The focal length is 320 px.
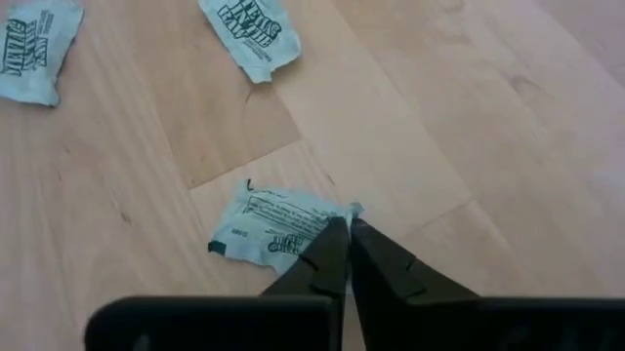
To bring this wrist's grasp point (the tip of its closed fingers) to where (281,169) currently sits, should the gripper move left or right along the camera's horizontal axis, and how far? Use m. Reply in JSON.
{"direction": "left", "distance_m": 0.022}

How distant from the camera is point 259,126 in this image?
0.11 meters

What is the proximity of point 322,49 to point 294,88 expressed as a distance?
2.0 centimetres

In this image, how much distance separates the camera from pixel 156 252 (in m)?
0.09

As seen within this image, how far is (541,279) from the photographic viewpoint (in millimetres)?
97

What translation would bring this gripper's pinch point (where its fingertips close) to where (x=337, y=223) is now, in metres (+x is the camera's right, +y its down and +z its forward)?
(-0.004, -0.004, -0.010)

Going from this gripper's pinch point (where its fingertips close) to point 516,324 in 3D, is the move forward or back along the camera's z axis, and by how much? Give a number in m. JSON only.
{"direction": "back", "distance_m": 0.074}

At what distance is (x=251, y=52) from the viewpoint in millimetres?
115

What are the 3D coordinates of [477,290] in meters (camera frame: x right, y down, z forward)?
(0.049, 0.034, 0.095)

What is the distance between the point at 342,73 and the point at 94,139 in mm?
86

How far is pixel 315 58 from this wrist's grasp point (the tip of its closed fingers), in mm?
63

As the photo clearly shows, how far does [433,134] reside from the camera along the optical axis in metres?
0.11

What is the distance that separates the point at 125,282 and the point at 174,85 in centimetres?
6.5

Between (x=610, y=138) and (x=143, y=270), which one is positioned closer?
(x=143, y=270)

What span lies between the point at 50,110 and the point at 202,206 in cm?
6.1

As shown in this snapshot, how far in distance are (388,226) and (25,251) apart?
0.11m

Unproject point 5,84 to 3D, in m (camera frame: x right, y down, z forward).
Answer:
(-0.104, -0.031, 0.104)

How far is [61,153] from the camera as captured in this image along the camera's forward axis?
3.87 inches

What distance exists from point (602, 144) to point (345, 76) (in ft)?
0.32

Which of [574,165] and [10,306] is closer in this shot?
[10,306]

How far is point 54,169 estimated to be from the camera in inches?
3.80

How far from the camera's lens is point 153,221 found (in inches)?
3.74

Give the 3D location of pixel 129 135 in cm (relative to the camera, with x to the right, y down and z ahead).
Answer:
(-6.1, -1.4, 10.2)

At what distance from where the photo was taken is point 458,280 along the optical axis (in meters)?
0.10
